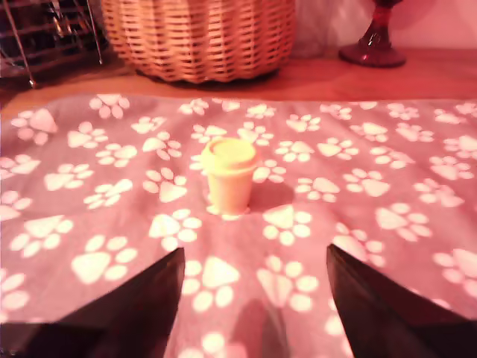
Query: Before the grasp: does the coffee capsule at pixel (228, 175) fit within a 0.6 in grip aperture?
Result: No.
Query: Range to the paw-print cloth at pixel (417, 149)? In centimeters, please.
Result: 28.6 cm.
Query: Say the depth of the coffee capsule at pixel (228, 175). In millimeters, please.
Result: 192 mm.
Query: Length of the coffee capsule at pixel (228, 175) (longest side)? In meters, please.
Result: 0.049 m.
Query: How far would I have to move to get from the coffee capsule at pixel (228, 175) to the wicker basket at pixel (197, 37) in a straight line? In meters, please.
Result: 0.200 m.
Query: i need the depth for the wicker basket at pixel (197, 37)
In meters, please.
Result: 0.332 m.
